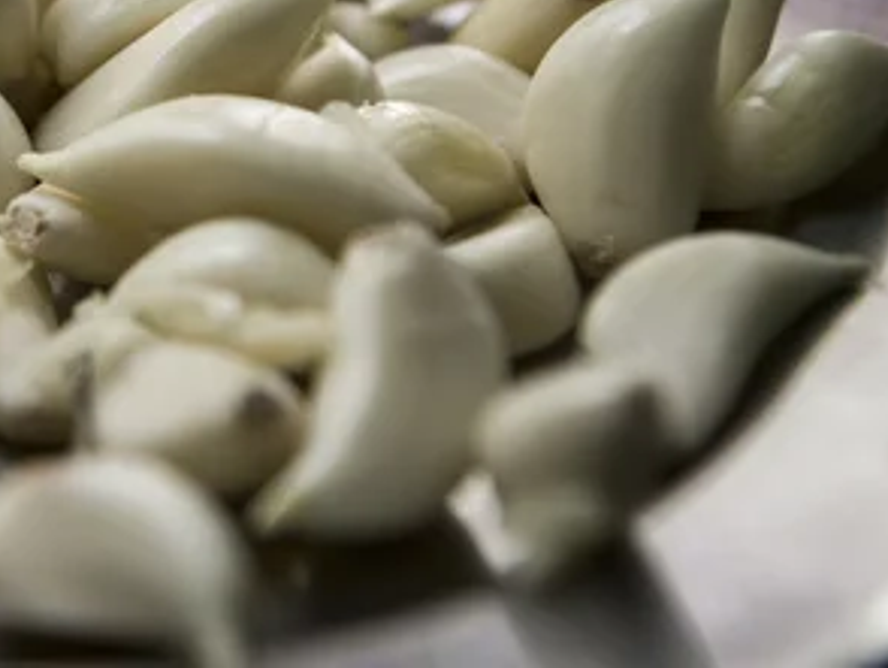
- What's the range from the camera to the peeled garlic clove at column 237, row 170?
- Its depth is about 26.1 cm.
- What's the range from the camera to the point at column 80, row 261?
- Its depth is about 26.7 cm.
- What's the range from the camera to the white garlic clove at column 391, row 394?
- Its depth is about 23.5 cm.
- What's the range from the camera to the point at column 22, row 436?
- Its depth is about 25.0 cm.
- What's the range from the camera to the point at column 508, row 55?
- Its depth is about 29.8 cm.
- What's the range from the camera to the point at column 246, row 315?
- Its depth is about 24.9 cm.
